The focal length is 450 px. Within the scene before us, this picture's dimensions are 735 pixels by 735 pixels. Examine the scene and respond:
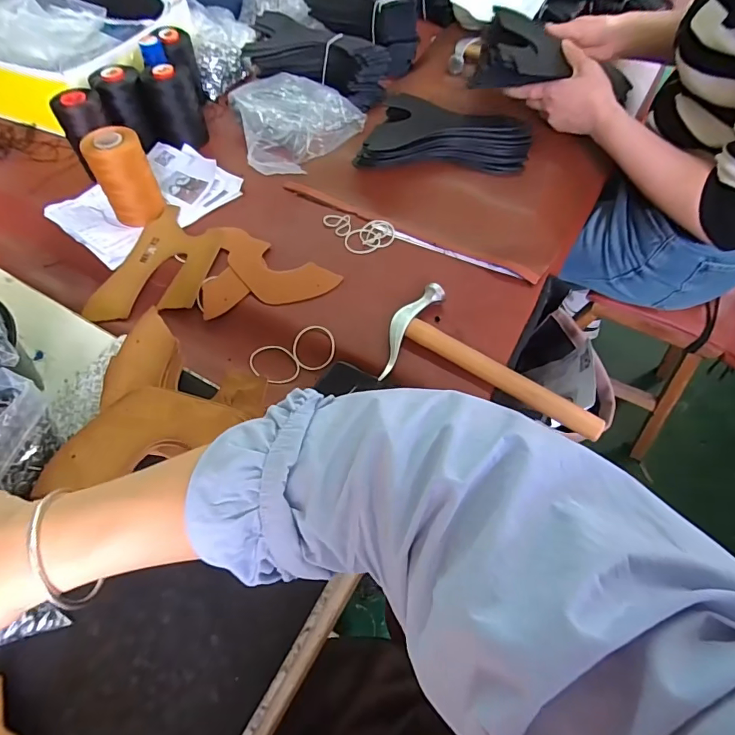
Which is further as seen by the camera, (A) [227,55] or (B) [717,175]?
(A) [227,55]

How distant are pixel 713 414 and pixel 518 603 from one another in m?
1.355

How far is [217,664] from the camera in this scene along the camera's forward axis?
0.290 meters

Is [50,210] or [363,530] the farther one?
[50,210]

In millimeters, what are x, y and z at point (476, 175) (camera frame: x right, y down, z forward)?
(149, -264, 614)

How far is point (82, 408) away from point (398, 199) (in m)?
0.460

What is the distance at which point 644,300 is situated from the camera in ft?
2.486

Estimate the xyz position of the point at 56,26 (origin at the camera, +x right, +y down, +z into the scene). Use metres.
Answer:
(-0.424, -0.465, 0.609)

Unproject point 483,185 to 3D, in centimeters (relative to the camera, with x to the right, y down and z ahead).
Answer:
(15.9, -24.8, 61.0)

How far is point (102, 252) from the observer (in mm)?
568

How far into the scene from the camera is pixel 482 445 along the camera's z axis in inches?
7.76

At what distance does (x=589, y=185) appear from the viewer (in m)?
0.637

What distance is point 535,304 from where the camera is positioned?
526mm

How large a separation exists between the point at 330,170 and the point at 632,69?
59.0 cm

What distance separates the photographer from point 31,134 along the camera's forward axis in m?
0.720

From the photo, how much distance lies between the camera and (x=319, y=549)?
0.688ft

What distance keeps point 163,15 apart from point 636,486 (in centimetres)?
90.7

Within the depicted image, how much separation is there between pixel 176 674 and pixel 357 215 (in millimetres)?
531

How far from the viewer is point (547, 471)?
0.187 metres

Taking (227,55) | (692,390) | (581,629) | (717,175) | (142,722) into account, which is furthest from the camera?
(692,390)

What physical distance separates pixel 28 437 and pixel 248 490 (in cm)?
22.7

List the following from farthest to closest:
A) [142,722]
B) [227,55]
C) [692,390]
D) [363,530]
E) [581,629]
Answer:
[692,390], [227,55], [142,722], [363,530], [581,629]

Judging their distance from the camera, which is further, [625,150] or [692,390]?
[692,390]
